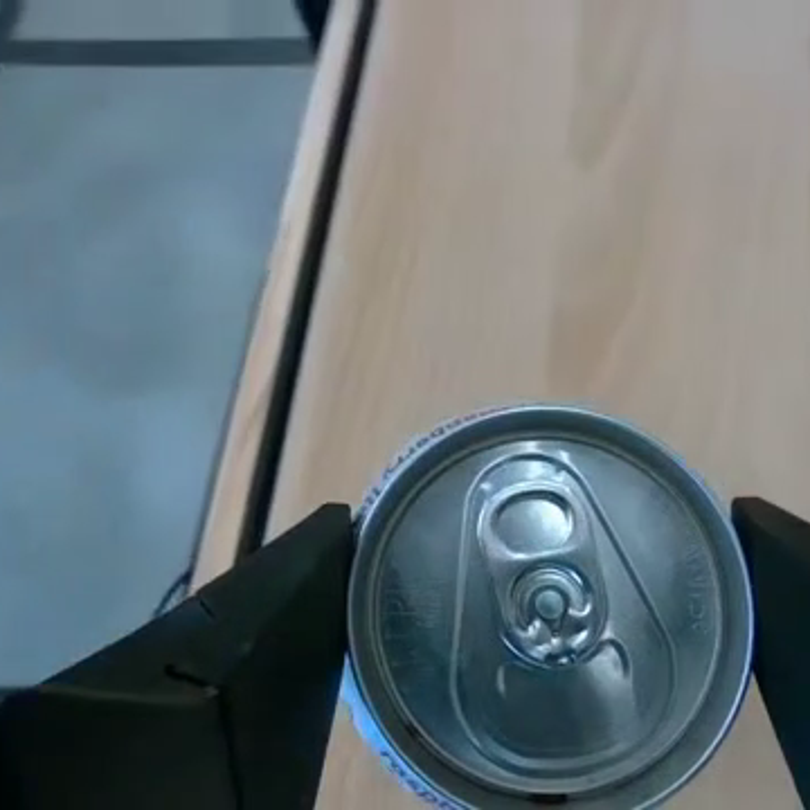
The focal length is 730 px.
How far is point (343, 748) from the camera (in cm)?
23.1
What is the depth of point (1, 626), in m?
1.183
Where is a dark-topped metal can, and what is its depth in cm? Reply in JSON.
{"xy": [547, 673], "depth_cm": 8.9}
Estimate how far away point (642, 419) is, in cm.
25.4
